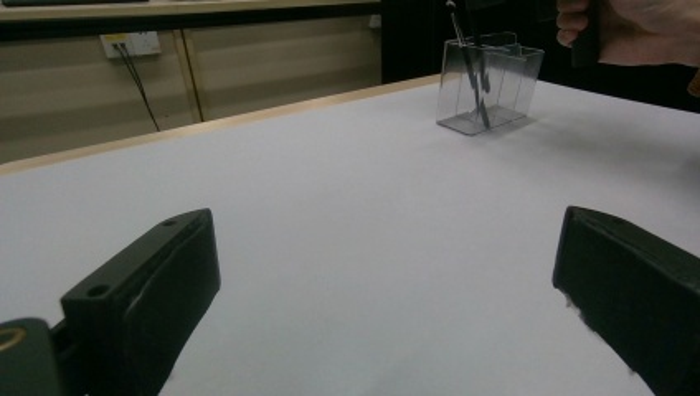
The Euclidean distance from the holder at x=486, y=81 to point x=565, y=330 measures 29.0 centimetres.
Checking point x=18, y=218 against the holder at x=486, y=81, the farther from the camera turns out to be the holder at x=486, y=81.
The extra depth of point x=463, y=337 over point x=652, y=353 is 12.8 centimetres.
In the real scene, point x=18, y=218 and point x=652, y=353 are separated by 39.7 centimetres, point to point.
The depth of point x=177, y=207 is 30.4 centimetres.
